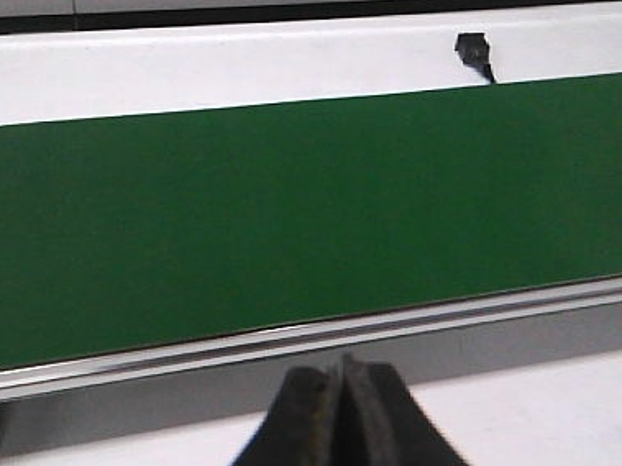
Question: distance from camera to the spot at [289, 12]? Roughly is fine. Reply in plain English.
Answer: From where the picture was taken, the spot at [289, 12] is about 25 in away.

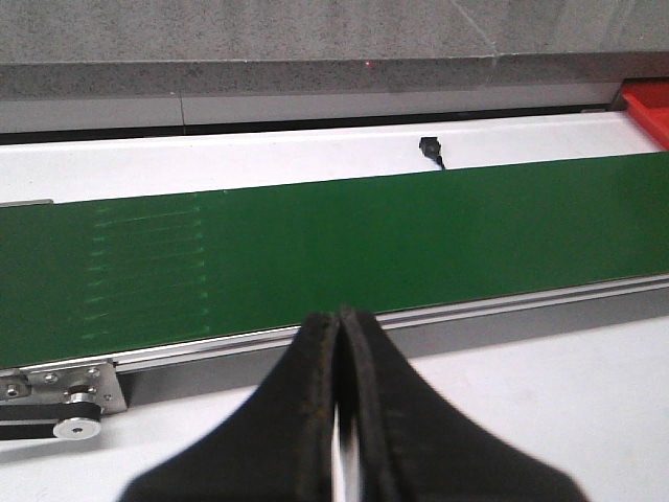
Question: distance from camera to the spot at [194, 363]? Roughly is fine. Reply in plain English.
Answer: From where the picture was taken, the spot at [194, 363] is about 16 in away.

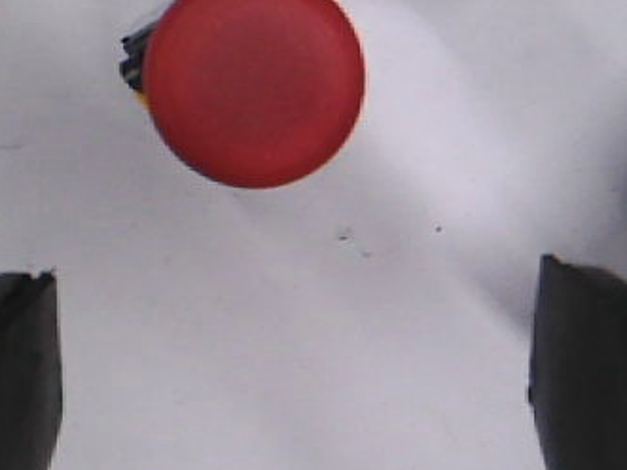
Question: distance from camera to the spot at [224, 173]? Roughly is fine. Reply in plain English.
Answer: From where the picture was taken, the spot at [224, 173] is about 6 in away.

